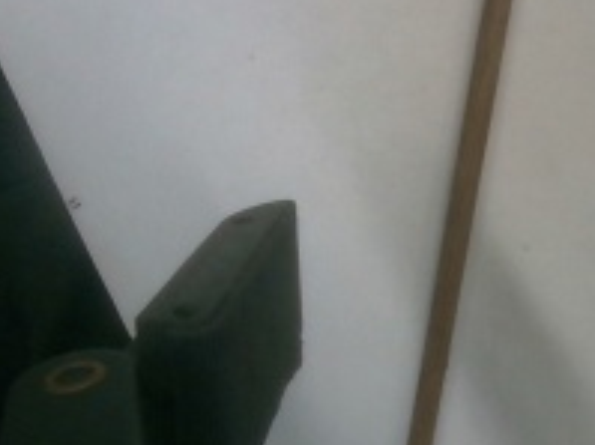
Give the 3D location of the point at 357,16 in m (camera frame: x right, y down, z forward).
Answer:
(0.015, -0.052, 0.162)

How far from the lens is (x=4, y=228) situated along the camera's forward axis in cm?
22.3

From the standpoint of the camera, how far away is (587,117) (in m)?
0.15

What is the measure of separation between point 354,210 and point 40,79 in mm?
84

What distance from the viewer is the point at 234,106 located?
0.17 metres

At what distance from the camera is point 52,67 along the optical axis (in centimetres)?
17.3

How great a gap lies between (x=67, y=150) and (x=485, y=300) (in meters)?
0.11

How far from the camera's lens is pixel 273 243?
91 millimetres

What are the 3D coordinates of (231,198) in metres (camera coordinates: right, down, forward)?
(-0.015, -0.006, 0.162)

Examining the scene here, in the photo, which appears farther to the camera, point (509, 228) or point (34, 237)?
point (34, 237)

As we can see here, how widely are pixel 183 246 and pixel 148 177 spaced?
0.02 meters

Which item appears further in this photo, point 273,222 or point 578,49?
point 578,49

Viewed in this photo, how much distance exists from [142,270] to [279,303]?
0.08 meters

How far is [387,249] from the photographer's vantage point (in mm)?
155

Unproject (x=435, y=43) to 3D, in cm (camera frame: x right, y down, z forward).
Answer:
(3.4, -4.5, 15.8)

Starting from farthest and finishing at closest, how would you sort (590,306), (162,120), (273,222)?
(162,120) > (590,306) > (273,222)

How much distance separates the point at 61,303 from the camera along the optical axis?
8.28 inches

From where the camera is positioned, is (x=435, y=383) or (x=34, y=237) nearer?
(x=435, y=383)

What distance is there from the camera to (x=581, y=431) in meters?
0.14

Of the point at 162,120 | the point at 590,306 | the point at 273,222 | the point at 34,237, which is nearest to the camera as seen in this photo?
the point at 273,222

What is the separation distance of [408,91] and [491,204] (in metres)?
0.04

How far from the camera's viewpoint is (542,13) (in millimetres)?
154

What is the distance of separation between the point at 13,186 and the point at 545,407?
0.573 feet
